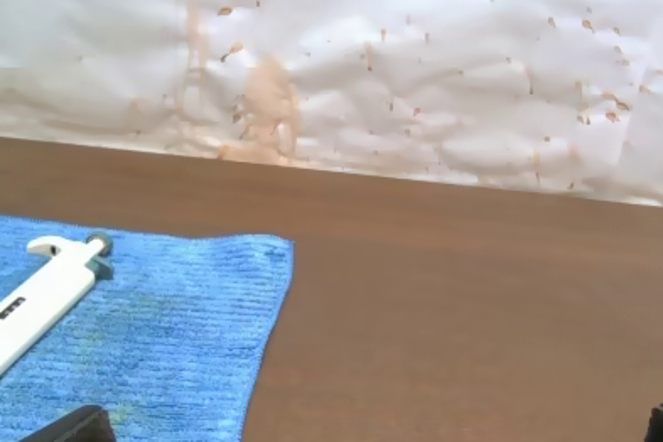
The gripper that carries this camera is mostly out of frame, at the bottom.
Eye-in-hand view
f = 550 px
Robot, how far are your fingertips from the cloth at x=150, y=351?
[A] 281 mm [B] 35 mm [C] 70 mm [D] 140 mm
A
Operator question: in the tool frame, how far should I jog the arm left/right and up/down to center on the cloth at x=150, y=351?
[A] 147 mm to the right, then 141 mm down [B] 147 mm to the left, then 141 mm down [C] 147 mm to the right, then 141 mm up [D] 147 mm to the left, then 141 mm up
B
